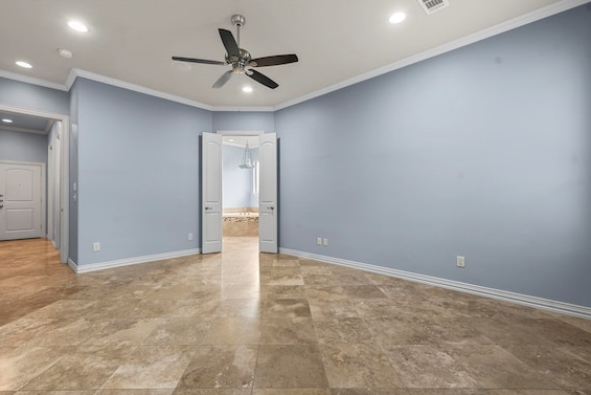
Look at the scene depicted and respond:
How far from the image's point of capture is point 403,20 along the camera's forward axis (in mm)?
2861

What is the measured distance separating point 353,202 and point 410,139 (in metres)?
1.22

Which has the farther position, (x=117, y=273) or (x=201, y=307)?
(x=117, y=273)

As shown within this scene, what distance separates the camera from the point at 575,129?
2616mm

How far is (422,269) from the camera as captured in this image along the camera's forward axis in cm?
351

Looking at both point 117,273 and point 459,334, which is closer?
point 459,334

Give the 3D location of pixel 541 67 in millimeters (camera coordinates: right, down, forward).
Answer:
(2410, -1277, 2772)

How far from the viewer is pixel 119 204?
162 inches

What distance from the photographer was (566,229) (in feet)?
8.67

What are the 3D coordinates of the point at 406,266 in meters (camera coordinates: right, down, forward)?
(1.47, 0.93, 3.66)

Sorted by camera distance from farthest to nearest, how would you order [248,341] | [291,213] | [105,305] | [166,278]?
[291,213]
[166,278]
[105,305]
[248,341]

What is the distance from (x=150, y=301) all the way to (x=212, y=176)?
285 centimetres

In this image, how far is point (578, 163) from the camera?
2603 millimetres

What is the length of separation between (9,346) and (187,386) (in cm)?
151

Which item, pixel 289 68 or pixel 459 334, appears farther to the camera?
pixel 289 68

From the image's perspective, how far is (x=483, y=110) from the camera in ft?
10.1

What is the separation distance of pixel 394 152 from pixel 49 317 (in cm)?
426

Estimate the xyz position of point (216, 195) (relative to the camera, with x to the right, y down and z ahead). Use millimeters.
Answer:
(-1589, -39, 5221)

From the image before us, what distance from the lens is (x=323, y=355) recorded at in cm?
188

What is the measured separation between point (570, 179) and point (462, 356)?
2019 mm

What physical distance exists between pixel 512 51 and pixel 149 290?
15.6 ft

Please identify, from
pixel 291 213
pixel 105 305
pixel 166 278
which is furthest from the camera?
pixel 291 213

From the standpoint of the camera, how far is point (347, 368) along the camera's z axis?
1.75m
